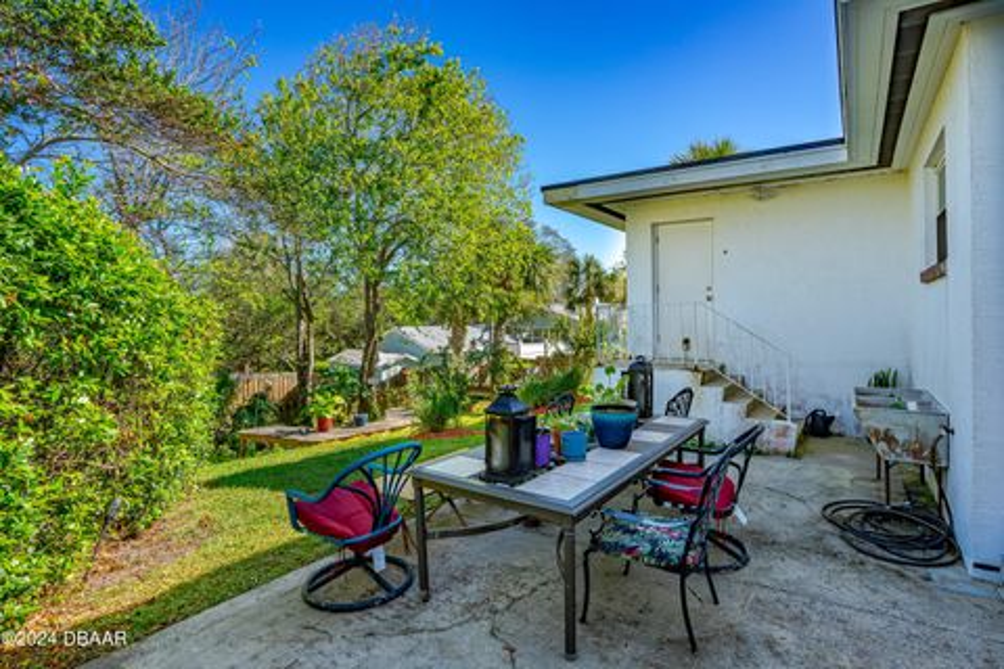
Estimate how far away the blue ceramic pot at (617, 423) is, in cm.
282.6
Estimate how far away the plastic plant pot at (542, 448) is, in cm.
256.7
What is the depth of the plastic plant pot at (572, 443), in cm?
266.8
